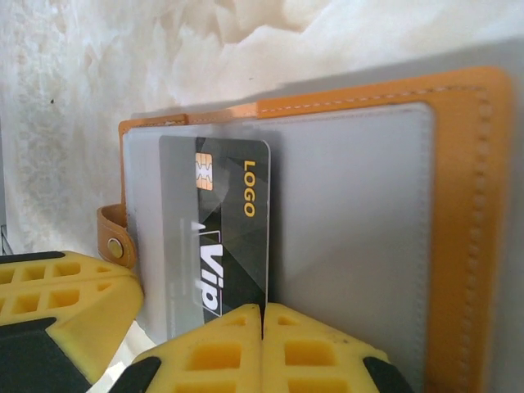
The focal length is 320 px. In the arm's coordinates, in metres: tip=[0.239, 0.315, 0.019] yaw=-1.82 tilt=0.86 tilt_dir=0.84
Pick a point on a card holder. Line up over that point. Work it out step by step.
Card holder: at (470, 101)
Going straight down, the gripper lands at: (286, 311)
Offset right in the image ~ 0.049 m
Offset up in the image ~ 0.057 m
Image right, in the arm's axes = (cos(yaw), sin(yaw)) = (cos(-1.82), sin(-1.82)) = (-0.247, -0.969)
Image up, in the arm's axes = (-sin(yaw), cos(yaw)) = (0.969, -0.247)
Move = offset right * image right + offset up * image up = 0.049 * (-0.247, -0.969) + 0.057 * (0.969, -0.247) = (0.043, -0.062) m
Goal = tip + move = (0.239, 0.315) + (0.043, -0.062) = (0.282, 0.253) m
Distance to move = sqrt(0.043**2 + (-0.062)**2) = 0.075 m
Lined up already (within 0.02 m)? 0.075 >= 0.02, so no
